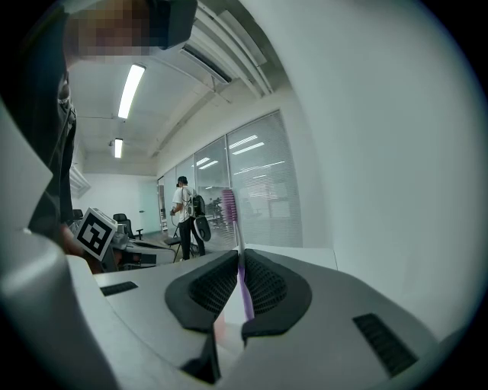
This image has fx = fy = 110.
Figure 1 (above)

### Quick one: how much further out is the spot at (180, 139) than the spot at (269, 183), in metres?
1.49

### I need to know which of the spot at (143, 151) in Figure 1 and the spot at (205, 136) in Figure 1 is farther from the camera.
spot at (143, 151) in Figure 1

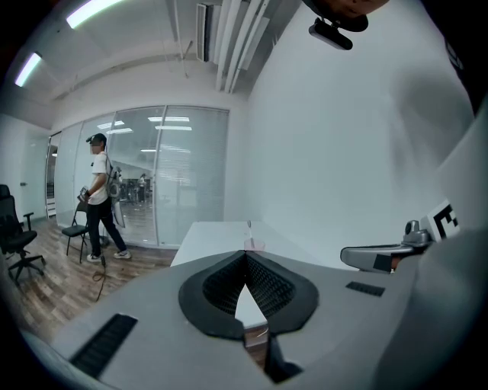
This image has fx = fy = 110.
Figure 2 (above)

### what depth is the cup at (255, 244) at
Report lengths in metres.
0.42

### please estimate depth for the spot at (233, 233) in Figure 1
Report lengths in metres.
2.04

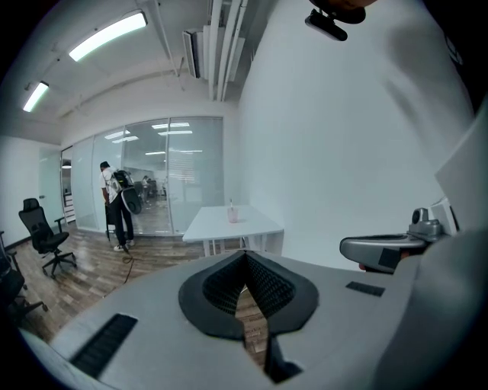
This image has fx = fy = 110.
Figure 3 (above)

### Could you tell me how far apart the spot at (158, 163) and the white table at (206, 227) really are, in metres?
1.98

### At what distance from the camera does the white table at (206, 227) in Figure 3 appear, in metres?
0.73

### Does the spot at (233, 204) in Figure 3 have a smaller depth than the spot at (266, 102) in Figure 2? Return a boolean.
False

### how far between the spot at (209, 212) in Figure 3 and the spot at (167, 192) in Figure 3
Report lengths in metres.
1.46

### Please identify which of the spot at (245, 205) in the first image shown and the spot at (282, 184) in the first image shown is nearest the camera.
spot at (282, 184) in the first image shown

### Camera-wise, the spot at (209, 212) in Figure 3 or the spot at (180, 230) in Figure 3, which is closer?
spot at (209, 212) in Figure 3

